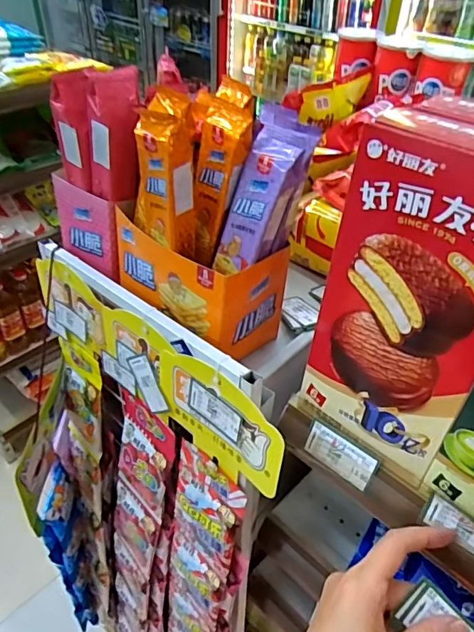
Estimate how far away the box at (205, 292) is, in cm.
48.3
